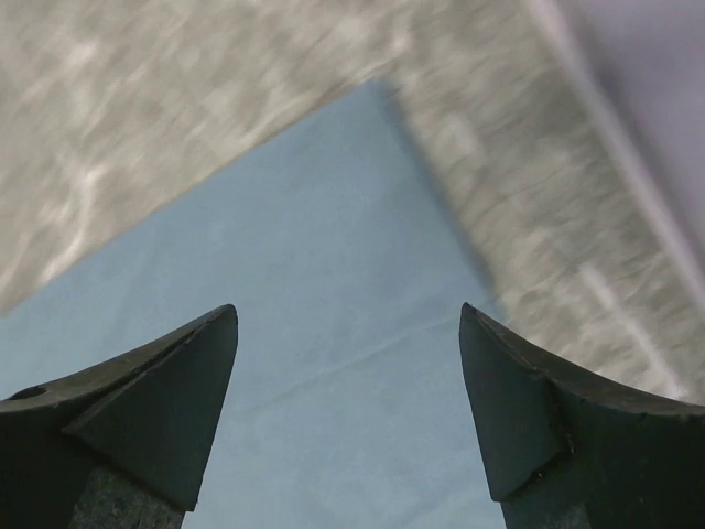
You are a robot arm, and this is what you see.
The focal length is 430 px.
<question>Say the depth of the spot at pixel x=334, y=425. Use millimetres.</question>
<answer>About 273 millimetres</answer>
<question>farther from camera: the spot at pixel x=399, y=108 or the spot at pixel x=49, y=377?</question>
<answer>The spot at pixel x=49, y=377</answer>
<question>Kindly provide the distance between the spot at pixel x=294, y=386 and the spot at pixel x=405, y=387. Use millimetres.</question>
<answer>About 69 millimetres</answer>
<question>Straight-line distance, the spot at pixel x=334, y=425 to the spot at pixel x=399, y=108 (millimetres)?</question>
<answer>About 194 millimetres</answer>
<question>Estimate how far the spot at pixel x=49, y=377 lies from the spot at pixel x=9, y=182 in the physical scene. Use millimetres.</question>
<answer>About 127 millimetres</answer>
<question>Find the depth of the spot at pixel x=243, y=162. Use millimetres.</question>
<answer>About 243 millimetres</answer>
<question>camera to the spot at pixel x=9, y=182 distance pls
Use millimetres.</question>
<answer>About 256 millimetres</answer>
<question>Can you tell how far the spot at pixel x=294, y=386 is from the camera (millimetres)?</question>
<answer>About 269 millimetres</answer>
